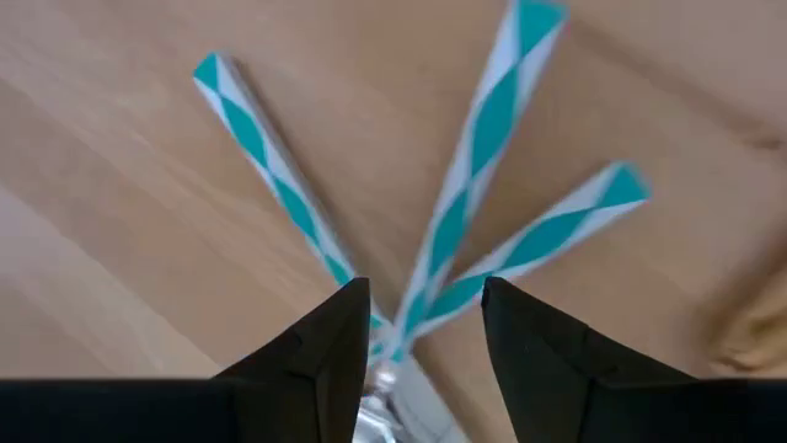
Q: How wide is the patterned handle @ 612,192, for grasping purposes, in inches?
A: 0.5 inches
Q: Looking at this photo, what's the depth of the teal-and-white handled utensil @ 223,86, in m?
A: 0.148 meters
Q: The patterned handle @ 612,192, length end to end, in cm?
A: 8.4 centimeters
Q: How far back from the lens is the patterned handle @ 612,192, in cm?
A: 12.4 centimeters
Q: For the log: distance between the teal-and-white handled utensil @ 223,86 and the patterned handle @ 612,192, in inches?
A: 5.6 inches
